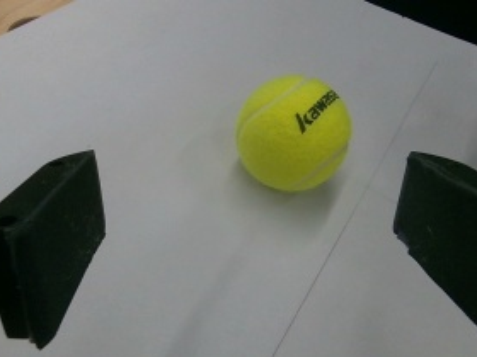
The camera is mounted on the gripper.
How wide is the tennis ball, so I know how far to open the claw? Report lengths in millimeters. -> 60 millimeters
Say the depth of the tennis ball. Report lengths in millimeters. -> 185 millimeters
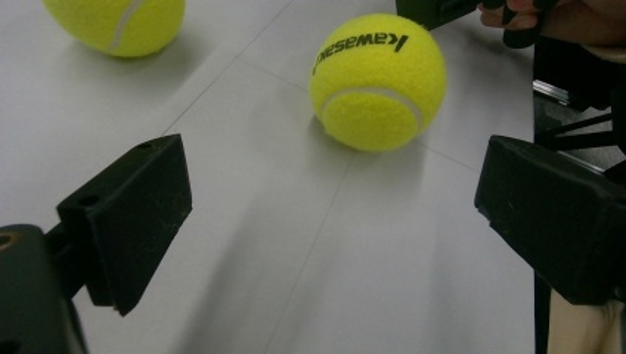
Say the depth of the tennis ball at 377,83. Report lengths in millimeters. -> 133 millimeters
